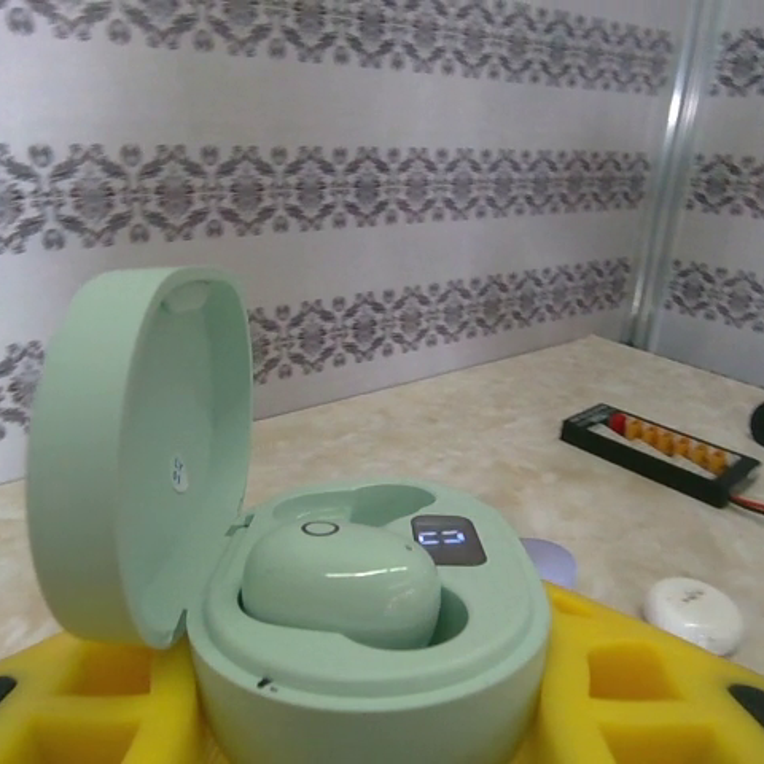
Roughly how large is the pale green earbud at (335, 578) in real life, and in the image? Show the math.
Actual size ~ 2.0 cm
Endpoints: (248, 558), (439, 602)
Size in the image = sqrt((439 - 248)**2 + (602 - 558)**2) = 196 px
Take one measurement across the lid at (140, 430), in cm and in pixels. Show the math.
Actual size ~ 3.6 cm
Endpoints: (124, 641), (153, 270)
Size in the image = sqrt((153 - 124)**2 + (641 - 270)**2) = 372 px
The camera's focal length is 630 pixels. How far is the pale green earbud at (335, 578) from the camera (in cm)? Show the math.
Depth = focal length * actual size / size in the image = 630 * 2.0 / 196 = 6.4 cm
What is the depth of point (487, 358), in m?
0.742
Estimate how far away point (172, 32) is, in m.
0.437
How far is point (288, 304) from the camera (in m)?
0.565
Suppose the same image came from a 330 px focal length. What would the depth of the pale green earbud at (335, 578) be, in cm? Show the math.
Depth = focal length * actual size / size in the image = 330 * 2.0 / 196 = 3.4 cm
